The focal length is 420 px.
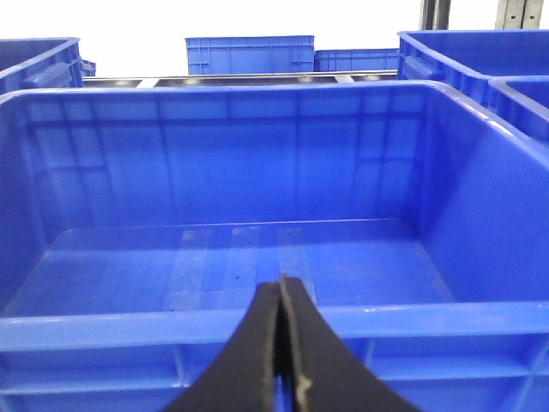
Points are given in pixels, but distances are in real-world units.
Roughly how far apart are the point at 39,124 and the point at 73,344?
332 mm

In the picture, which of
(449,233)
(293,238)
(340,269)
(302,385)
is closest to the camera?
(302,385)

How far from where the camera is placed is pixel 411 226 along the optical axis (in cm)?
45.3

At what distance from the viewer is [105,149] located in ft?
1.392

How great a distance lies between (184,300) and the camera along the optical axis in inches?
14.76

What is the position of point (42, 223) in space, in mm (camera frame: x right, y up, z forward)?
(-239, -27, 430)

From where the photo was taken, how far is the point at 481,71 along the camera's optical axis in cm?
66.4

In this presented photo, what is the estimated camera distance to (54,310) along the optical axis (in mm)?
367

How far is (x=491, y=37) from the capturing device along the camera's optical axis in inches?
25.37

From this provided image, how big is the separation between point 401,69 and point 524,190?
420mm

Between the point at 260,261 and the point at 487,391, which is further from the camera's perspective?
the point at 260,261

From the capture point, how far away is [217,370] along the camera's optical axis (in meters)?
0.074

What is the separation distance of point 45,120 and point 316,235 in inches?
11.46

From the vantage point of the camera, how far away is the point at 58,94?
15.61 inches

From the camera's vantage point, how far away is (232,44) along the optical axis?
1131 millimetres

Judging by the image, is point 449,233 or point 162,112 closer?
point 449,233

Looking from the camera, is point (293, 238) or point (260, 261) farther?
point (293, 238)

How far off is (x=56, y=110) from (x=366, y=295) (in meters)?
0.338

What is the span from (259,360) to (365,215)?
407 mm

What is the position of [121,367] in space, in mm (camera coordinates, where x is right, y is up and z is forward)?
(-60, -65, 161)

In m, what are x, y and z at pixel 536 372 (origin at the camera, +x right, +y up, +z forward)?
(0.097, -0.066, 0.158)

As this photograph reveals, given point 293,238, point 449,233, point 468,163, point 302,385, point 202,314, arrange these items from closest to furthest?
1. point 302,385
2. point 202,314
3. point 468,163
4. point 449,233
5. point 293,238

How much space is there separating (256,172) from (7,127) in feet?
0.754
